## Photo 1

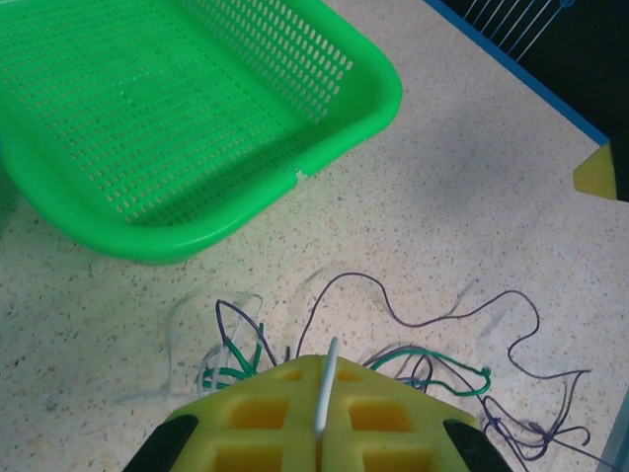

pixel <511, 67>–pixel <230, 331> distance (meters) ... 0.568
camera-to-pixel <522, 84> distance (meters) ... 0.543
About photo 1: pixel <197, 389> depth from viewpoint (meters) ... 0.240
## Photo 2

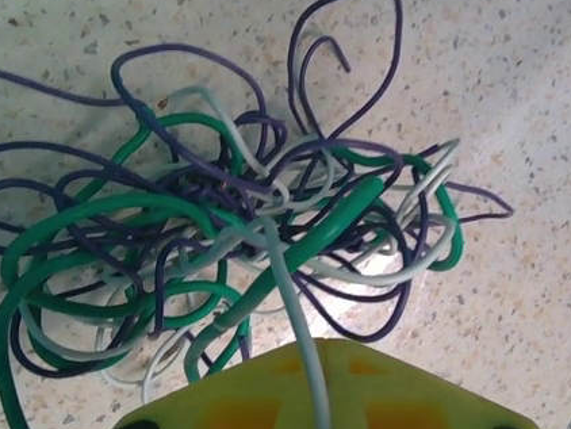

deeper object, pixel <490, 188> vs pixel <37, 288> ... pixel <490, 188>
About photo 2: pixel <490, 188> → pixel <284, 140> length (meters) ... 0.088
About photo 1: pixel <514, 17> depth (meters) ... 0.562
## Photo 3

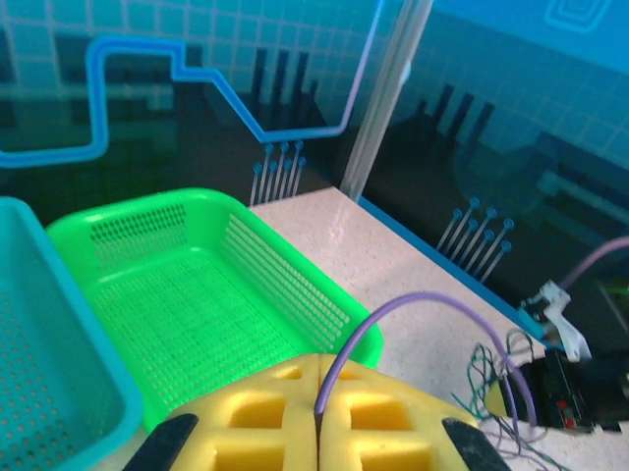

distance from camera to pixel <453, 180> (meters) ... 0.754
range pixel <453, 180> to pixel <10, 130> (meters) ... 0.699
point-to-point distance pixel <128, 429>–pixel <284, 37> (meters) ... 0.553
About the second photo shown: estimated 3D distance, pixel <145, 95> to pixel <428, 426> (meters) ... 0.126
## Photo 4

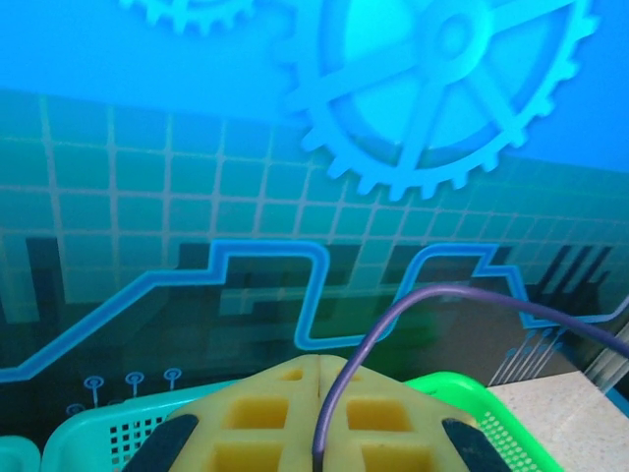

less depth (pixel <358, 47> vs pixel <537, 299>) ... pixel <358, 47>
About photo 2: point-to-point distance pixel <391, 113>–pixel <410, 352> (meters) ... 0.088
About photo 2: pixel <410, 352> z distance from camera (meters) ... 0.193
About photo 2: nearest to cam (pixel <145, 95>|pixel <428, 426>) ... pixel <428, 426>
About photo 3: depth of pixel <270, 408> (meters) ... 0.071
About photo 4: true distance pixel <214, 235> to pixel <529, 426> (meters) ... 0.594
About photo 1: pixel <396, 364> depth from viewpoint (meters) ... 0.284
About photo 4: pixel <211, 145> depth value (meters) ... 0.288
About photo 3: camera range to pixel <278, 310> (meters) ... 0.543
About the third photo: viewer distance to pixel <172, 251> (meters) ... 0.588
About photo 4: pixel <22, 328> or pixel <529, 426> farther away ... pixel <529, 426>
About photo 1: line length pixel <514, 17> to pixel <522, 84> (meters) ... 0.110
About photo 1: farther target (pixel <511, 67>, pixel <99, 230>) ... pixel <511, 67>
